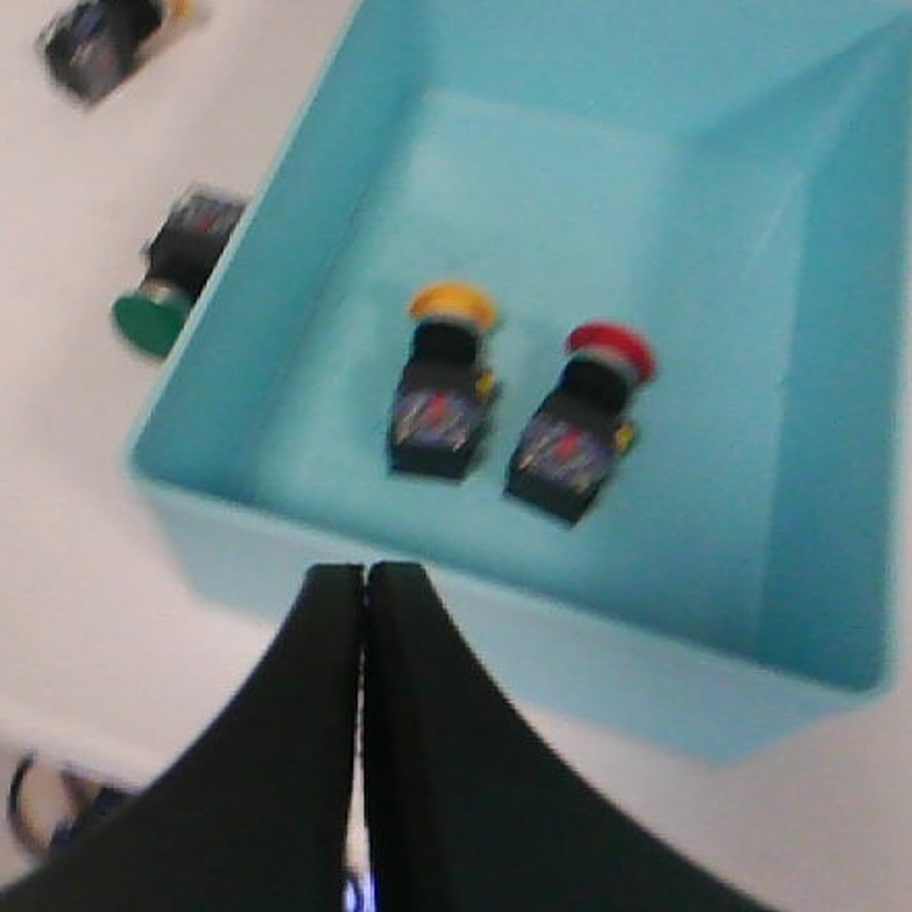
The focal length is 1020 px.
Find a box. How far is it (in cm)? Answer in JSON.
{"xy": [648, 135], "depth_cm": 53.0}
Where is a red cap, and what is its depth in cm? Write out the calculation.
Pixel: (615, 338)
Endpoints: (574, 330), (654, 363)
Apparent span = sqrt((654 - 574)^2 + (363 - 330)^2) = 87 px
Actual span: about 3.6 cm
Distance = focal length * actual span / apparent span = 1020 * 3.6 / 87 = 42.2 cm
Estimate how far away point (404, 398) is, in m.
0.413
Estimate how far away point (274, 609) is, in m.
0.377
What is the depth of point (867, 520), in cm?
33.0
